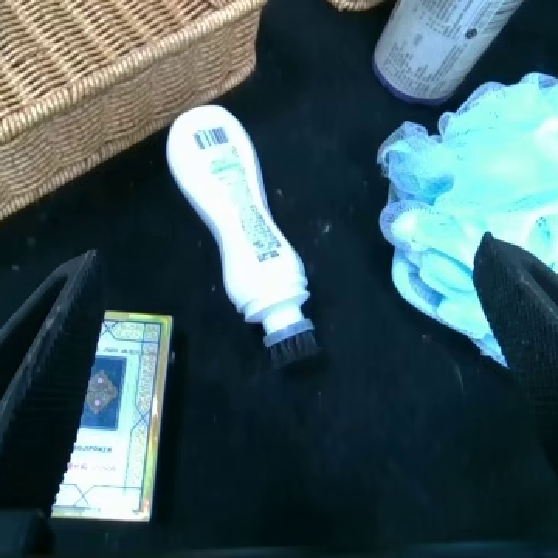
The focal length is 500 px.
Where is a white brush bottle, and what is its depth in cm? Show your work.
Pixel: (213, 157)
Edges: (190, 110), (302, 357)
Size in pixels = √((302 - 190)² + (357 - 110)²) = 271 px
True size ≈ 14.7 cm
Depth = focal length × true size / size in pixels = 500 × 14.7 / 271 = 27.1 cm
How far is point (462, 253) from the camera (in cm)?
23.0
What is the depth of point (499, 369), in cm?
28.6
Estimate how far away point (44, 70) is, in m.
0.302
